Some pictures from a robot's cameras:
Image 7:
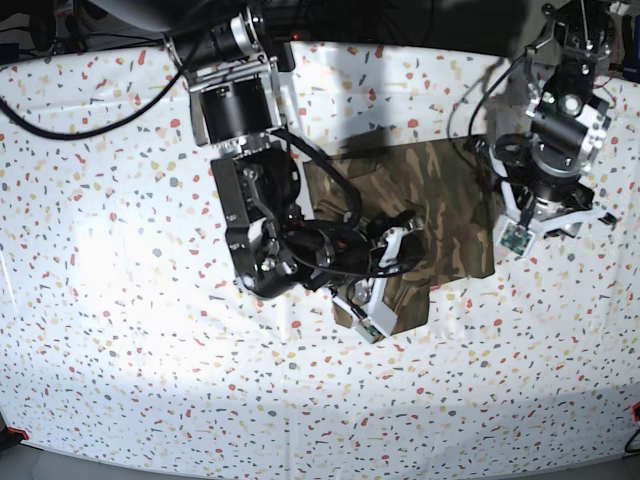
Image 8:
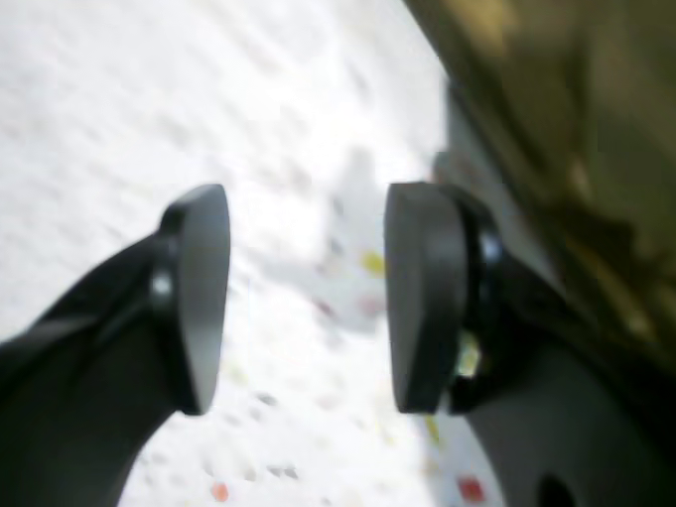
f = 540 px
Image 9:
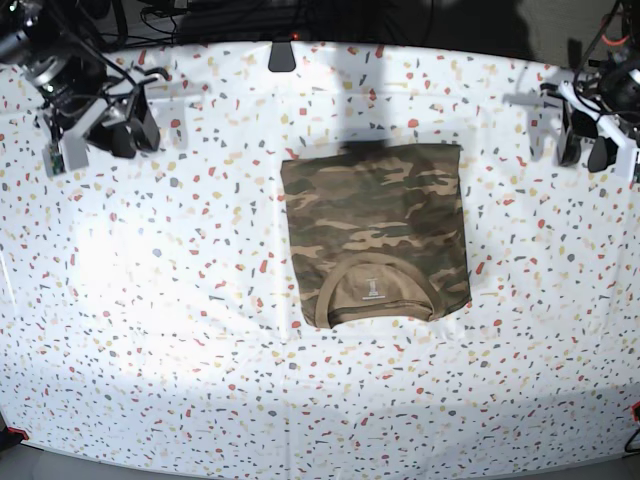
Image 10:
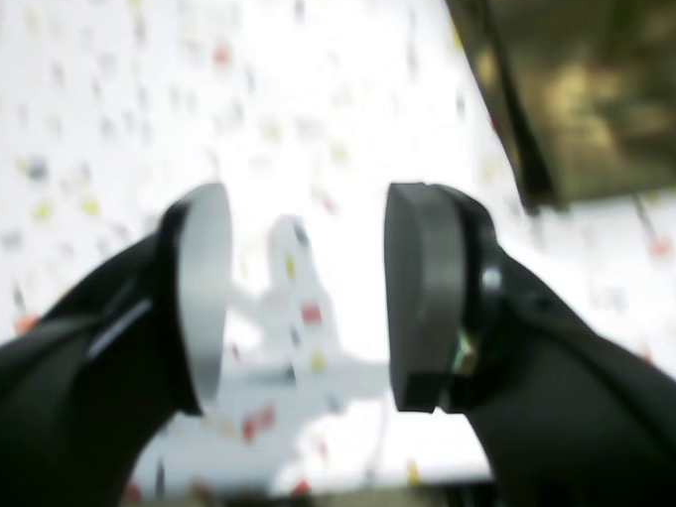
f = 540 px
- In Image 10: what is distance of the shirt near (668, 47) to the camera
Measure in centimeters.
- It's roughly 26.5 cm from the lens.
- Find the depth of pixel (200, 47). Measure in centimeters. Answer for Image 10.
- Around 28.3 cm.
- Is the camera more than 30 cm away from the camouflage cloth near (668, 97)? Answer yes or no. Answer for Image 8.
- no
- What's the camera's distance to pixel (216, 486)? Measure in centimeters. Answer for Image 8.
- Its depth is about 29.5 cm.
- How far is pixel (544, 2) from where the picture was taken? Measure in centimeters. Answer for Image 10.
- 27.0 cm from the camera.
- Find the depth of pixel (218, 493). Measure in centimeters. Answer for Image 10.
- Its depth is about 25.1 cm.
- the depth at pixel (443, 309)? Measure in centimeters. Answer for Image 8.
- I'd estimate 8.6 cm.
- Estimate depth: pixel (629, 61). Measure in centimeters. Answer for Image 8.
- The camera is 17.3 cm from pixel (629, 61).
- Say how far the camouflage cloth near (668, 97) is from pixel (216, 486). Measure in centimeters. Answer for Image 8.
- 27.6 cm
